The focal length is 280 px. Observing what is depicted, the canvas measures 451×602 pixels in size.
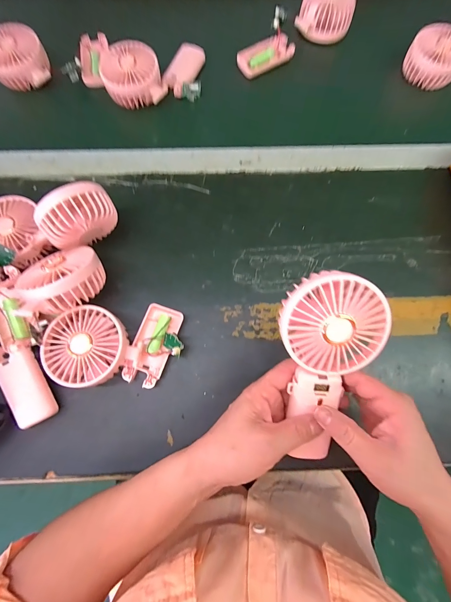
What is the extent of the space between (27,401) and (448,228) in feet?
1.90

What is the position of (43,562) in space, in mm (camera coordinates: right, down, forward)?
(-157, 224, 238)

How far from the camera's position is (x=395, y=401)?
0.769 feet

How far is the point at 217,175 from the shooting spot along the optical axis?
15.94 inches

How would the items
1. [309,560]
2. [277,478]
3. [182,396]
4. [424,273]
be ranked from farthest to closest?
1. [277,478]
2. [424,273]
3. [182,396]
4. [309,560]

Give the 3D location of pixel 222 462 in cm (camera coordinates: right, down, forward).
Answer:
(-0.2, 13.6, 23.2)

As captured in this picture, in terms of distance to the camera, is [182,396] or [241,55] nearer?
[182,396]

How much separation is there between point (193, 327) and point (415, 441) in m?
0.25

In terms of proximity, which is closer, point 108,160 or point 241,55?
point 108,160

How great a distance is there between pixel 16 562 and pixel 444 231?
1.988ft

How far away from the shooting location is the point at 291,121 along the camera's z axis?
52.1 cm

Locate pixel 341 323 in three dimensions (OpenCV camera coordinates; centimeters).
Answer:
(9.5, 1.8, 22.5)

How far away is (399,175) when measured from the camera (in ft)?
1.35

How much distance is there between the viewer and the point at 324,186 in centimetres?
40.6

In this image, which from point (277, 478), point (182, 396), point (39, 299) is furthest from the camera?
point (277, 478)

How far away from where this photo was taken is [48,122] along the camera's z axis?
1.518 ft

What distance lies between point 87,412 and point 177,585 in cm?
18.9

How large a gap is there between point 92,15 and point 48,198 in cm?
37.4

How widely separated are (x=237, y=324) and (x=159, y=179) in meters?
0.24

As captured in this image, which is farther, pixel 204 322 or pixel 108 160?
pixel 108 160

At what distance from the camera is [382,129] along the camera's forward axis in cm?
51.1

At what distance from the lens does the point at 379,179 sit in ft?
1.34

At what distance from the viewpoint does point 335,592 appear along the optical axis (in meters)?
0.20
